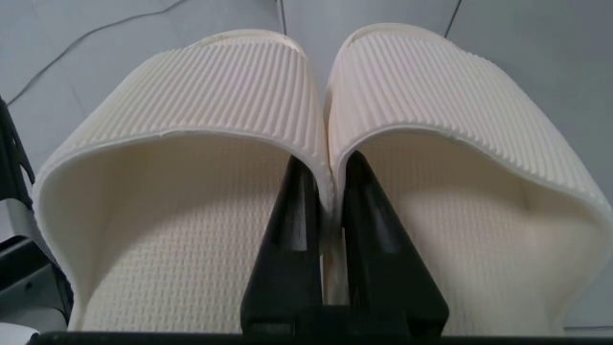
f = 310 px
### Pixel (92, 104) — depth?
about 806 mm

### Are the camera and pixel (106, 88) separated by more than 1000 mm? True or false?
false

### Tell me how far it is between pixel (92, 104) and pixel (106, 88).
about 56 mm

